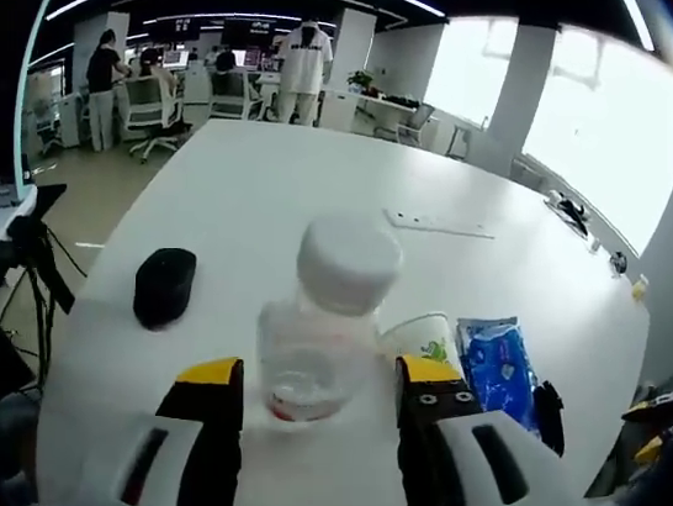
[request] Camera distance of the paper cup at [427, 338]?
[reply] 199 millimetres
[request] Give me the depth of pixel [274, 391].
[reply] 99 millimetres
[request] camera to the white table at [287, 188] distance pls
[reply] 465 millimetres
